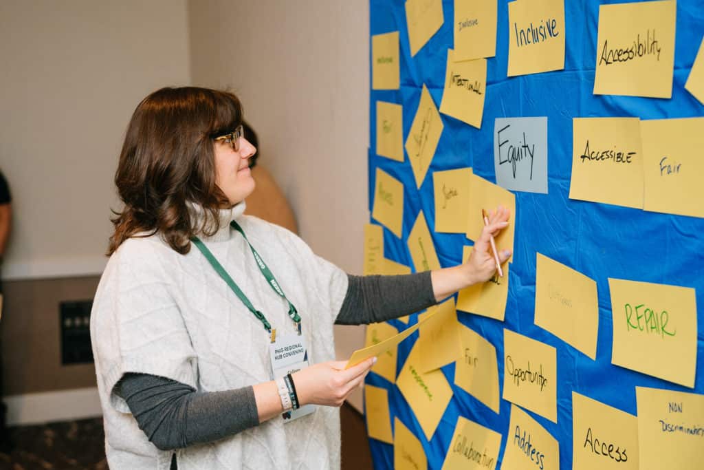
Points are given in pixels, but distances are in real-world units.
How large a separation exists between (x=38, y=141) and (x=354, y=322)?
287 centimetres

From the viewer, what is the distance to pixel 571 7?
114 centimetres

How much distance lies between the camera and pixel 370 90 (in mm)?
1873

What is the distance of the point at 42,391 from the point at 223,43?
2.10 metres

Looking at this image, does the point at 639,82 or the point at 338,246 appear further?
the point at 338,246

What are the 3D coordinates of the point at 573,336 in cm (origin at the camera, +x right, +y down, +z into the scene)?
(35, 16, 120)

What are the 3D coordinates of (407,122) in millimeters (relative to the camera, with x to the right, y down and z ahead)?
(125, -255, 1706)

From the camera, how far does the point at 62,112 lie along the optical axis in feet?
12.9

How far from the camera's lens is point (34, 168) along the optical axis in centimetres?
390

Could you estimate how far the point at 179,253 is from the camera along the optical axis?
54.0 inches

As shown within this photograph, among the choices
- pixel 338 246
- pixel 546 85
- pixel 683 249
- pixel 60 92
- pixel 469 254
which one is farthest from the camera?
pixel 60 92

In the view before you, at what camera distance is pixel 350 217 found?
2117mm

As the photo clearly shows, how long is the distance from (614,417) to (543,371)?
0.17 metres

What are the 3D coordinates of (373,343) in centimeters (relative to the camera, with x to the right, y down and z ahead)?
(6, 28, 196)

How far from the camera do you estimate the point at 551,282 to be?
1247 mm

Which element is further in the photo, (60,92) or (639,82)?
(60,92)

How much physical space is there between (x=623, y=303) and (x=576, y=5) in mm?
448

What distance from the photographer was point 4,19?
12.5 feet

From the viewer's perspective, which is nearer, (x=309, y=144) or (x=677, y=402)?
(x=677, y=402)

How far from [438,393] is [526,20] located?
2.65ft

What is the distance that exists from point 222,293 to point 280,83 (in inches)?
57.4

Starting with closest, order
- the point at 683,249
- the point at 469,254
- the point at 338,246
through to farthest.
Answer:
the point at 683,249 → the point at 469,254 → the point at 338,246

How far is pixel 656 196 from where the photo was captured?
3.34 ft
